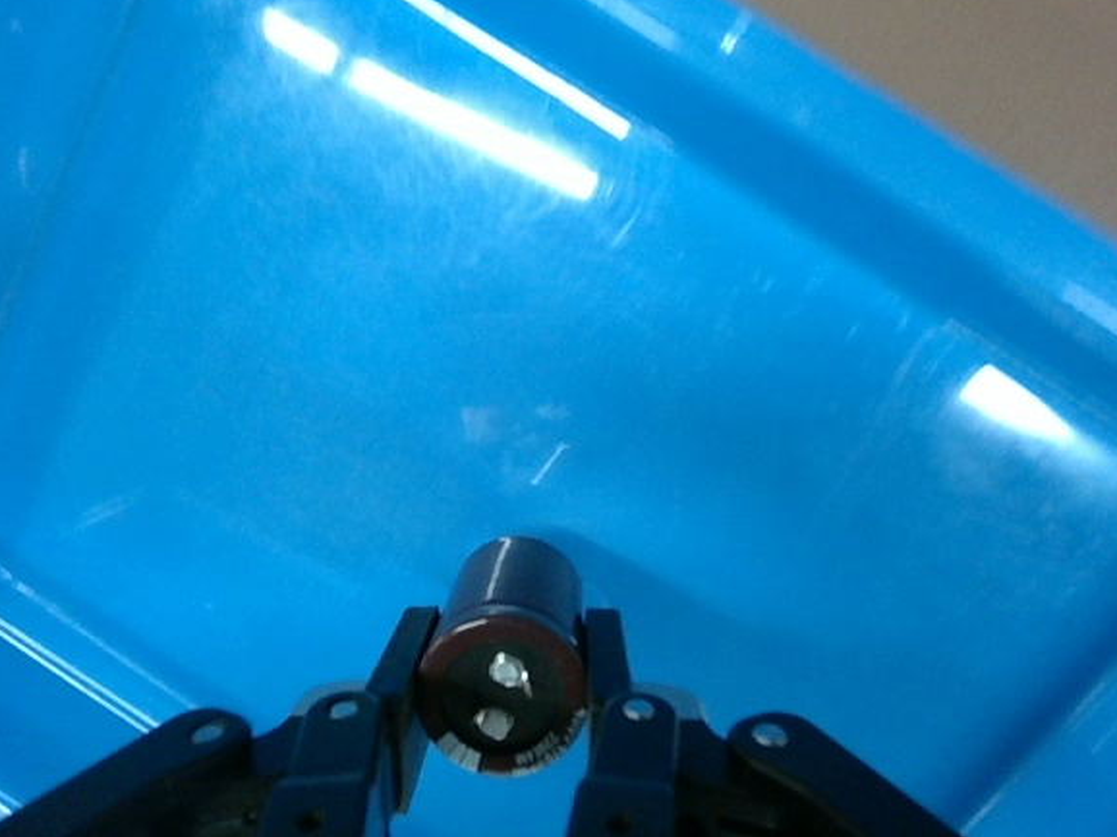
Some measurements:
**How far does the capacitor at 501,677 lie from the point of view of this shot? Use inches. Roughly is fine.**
5

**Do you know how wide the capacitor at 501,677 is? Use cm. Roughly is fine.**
3

